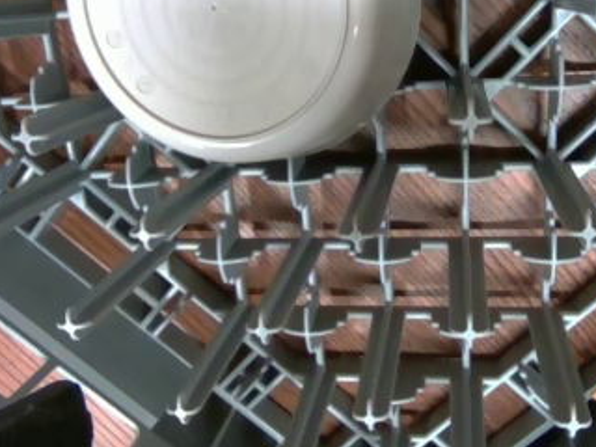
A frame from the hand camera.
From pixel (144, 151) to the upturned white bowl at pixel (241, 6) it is 12.6 centimetres.
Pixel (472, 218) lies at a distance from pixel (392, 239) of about 3.9 centimetres.
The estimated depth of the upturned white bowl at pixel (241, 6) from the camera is 17.9 centimetres.
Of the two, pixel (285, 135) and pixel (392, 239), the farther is pixel (392, 239).
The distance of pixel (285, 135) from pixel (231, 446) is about 19.3 centimetres.
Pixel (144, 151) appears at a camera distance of 28.9 centimetres.
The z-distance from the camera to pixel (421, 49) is 24.7 centimetres.
